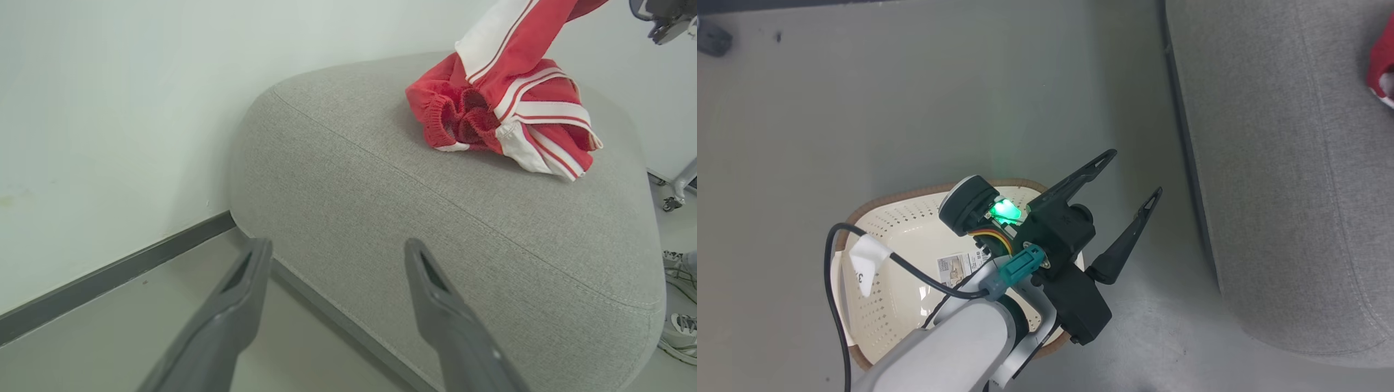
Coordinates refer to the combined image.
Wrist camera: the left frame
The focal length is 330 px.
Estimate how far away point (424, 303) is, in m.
0.103
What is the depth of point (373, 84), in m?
0.461
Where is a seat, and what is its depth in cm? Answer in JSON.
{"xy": [442, 221], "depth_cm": 34.7}
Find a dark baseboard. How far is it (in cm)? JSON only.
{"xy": [66, 304], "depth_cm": 45.8}
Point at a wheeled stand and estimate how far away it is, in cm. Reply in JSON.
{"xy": [686, 177], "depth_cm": 139.3}
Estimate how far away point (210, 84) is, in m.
0.451
